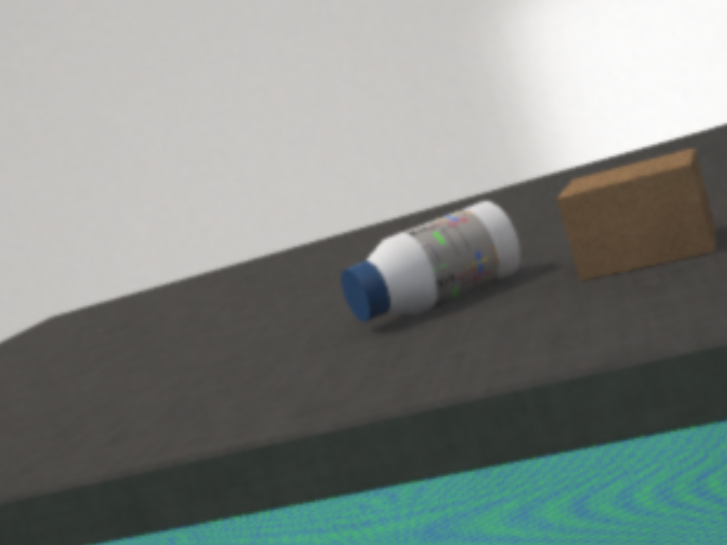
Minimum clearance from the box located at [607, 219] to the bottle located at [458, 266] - 3 cm
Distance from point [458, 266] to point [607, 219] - 8 cm
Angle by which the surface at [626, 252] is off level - 90 deg
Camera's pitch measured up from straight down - 81 deg
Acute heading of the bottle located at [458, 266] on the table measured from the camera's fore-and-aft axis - 67 deg
